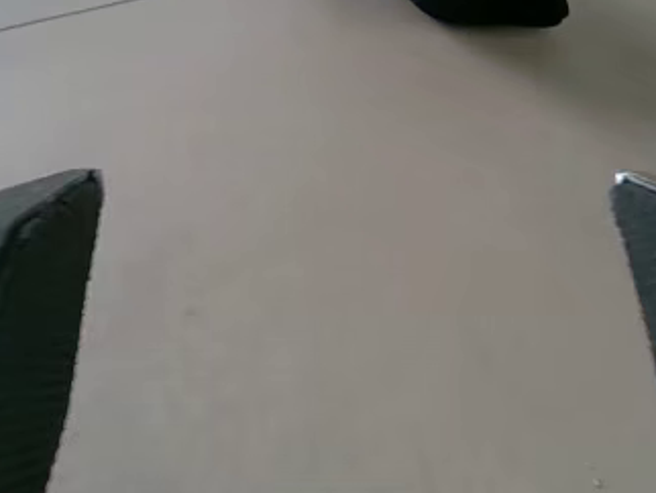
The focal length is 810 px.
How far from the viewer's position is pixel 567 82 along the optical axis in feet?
0.960

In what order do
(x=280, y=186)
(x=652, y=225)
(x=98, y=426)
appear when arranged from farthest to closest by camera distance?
(x=280, y=186)
(x=98, y=426)
(x=652, y=225)

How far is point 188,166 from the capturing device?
205 mm

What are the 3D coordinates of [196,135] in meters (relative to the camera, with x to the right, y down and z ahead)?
(-0.036, -0.030, 0.214)

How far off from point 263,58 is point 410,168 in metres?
0.060

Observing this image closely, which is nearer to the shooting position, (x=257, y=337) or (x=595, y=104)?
(x=257, y=337)

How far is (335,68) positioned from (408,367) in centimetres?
11.3

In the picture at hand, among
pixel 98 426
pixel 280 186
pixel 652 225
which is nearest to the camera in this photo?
pixel 652 225

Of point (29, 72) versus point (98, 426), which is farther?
point (29, 72)

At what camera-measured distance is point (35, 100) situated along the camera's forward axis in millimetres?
205

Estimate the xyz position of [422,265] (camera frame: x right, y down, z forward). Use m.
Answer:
(0.023, 0.004, 0.206)

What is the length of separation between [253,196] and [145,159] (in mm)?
29

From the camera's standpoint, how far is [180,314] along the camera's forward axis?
174mm

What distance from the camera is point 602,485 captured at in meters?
0.177

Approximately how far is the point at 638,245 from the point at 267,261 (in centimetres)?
10.7

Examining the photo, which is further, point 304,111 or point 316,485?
point 304,111

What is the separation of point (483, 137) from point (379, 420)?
113 millimetres

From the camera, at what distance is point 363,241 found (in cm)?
20.5

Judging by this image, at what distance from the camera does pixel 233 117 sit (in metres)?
0.224

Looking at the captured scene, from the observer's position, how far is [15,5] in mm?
230

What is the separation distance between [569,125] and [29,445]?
233mm

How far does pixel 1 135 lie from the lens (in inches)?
7.62

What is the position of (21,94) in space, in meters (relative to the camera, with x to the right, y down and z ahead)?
(-0.081, -0.040, 0.206)
